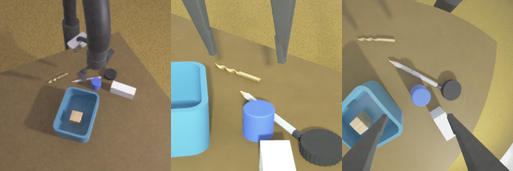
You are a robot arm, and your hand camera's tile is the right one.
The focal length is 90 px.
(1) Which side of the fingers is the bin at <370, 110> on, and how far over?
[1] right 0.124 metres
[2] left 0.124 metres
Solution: [2]
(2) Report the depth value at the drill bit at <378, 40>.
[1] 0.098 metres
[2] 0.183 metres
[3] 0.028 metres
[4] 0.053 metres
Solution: [2]
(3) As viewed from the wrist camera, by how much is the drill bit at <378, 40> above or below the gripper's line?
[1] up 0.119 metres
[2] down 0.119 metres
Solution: [1]
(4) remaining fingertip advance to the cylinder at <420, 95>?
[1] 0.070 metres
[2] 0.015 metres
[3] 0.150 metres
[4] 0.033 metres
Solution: [1]
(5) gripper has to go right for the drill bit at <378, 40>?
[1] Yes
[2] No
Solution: [2]
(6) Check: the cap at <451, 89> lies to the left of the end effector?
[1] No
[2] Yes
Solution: [1]
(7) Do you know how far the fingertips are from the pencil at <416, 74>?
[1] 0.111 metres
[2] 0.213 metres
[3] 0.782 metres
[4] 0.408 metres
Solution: [1]
